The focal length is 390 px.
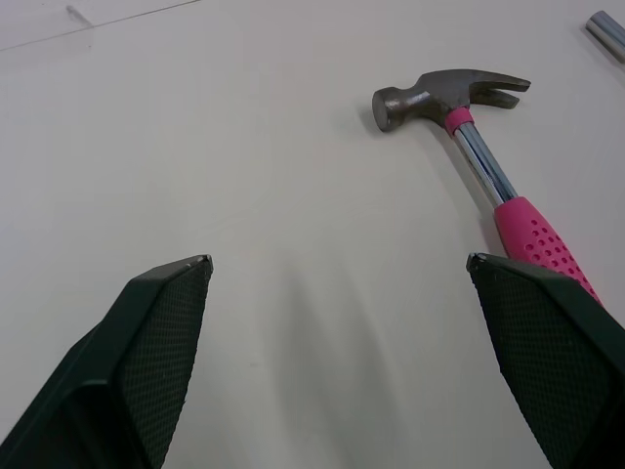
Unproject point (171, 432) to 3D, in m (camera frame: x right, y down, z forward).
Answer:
(-0.027, 0.038, 0.074)

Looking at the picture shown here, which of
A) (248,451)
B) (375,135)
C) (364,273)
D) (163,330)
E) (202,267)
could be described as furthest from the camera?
(375,135)

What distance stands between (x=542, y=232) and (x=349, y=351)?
9.4 cm

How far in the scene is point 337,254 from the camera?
175 mm

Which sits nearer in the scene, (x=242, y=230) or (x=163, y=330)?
(x=163, y=330)

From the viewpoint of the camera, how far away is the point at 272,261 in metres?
0.18

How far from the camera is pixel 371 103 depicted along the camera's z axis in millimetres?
202

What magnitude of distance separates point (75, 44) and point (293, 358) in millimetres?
258

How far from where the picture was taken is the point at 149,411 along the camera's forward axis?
65 mm

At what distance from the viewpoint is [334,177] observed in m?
0.20

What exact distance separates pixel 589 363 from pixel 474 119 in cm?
17.1

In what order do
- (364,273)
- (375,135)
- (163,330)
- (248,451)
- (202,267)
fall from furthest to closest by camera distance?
(375,135) > (364,273) > (248,451) > (202,267) > (163,330)

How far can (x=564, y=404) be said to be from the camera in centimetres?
6.5

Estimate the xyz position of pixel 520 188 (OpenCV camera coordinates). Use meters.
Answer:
(0.102, -0.023, 0.184)

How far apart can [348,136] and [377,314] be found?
0.318 ft

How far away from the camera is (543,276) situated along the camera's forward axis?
0.243 ft

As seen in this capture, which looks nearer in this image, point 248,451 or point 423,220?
point 248,451

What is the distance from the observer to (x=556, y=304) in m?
0.07

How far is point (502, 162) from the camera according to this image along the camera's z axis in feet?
0.63

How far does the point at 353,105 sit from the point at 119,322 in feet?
0.60

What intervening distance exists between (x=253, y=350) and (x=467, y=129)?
145 mm

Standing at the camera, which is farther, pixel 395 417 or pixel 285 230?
pixel 285 230

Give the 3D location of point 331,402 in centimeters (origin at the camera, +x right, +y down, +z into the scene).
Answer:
(0.8, 6.5, 14.8)
